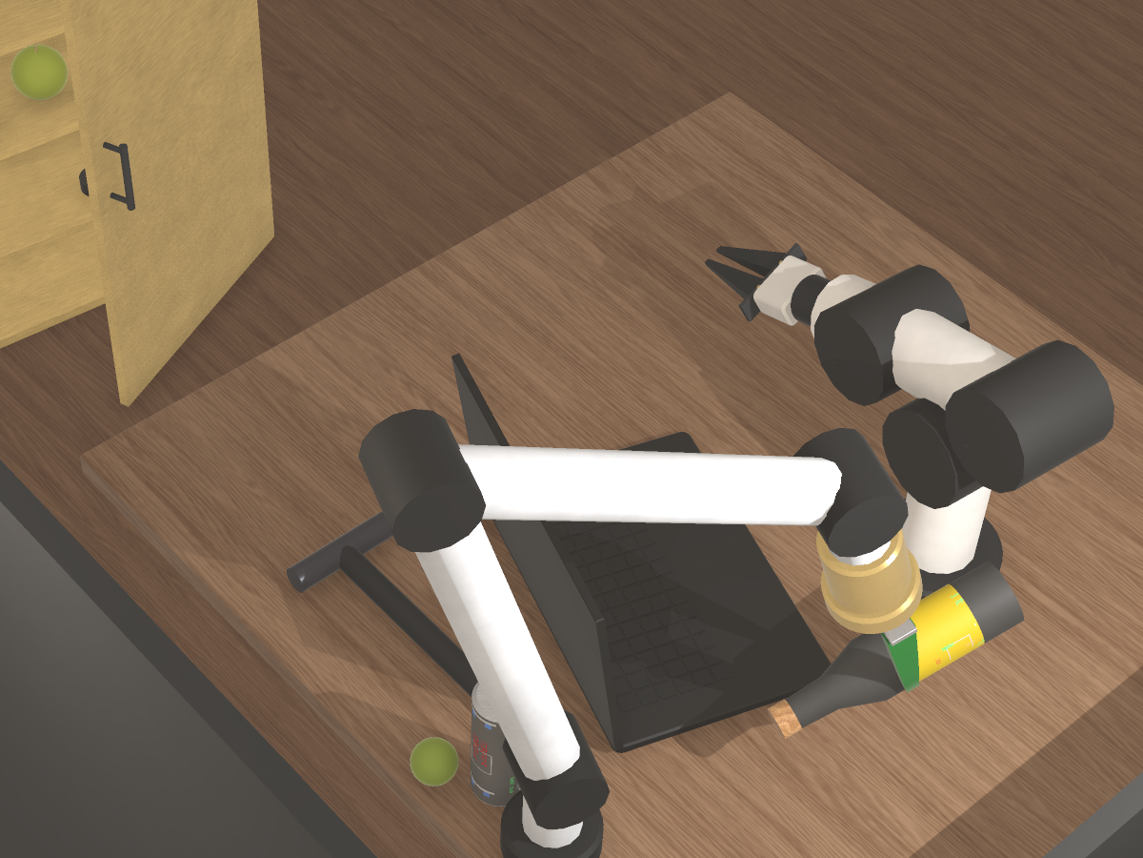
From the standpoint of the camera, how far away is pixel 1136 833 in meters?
1.707

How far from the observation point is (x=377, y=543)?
7.287ft

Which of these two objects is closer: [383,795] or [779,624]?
[779,624]

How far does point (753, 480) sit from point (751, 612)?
0.500m

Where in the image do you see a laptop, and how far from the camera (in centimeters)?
(658,608), 218.0 centimeters

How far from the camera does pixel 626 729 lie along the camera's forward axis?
6.844 feet

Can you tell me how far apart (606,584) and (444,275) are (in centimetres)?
46.3

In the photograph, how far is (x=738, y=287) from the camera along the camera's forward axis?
2282 millimetres

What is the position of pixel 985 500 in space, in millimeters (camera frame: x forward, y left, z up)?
(2139, -382, -66)

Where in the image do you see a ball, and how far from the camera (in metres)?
[433,762], 2.022 metres

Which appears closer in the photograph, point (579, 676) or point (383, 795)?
point (579, 676)

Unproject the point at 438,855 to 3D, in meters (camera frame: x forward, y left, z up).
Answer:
(2.875, 0.165, -0.529)

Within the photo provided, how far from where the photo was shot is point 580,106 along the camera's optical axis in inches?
152.33

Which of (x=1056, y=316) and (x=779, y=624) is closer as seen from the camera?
(x=779, y=624)

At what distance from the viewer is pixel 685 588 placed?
2199mm

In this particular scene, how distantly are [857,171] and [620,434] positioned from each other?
1.558 meters

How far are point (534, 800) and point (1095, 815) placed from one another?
46.6cm

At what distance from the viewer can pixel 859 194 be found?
261.1 centimetres

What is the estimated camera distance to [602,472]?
164.2cm
